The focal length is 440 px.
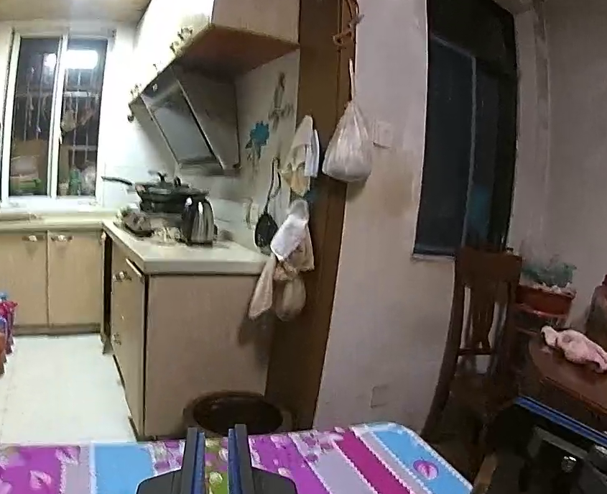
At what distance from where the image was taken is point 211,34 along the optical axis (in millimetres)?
1562

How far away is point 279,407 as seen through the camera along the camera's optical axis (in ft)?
5.154

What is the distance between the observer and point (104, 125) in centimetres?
307.7

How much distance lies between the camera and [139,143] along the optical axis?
311.8cm

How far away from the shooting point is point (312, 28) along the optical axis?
1.533m

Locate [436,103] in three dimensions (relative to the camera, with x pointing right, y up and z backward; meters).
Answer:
(0.573, 0.609, -1.747)

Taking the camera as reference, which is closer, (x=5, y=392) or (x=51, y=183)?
(x=5, y=392)

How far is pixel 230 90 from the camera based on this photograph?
2.169m

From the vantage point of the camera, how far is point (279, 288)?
1526 millimetres

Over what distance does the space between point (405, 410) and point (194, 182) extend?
1.845 meters

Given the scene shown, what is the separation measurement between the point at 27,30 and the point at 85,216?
1.593m

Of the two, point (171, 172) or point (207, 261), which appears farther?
point (171, 172)

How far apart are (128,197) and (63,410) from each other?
1694mm

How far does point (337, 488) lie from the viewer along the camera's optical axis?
0.486 meters

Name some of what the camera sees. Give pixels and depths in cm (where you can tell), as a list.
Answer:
- wooden chair [482,323]: 188.6 cm
- dining table [597,402]
- brown pot [234,413]

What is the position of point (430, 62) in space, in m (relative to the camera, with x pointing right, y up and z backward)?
(0.560, 0.786, -1.711)

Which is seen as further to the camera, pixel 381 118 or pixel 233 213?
pixel 233 213

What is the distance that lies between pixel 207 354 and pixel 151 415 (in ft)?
1.103
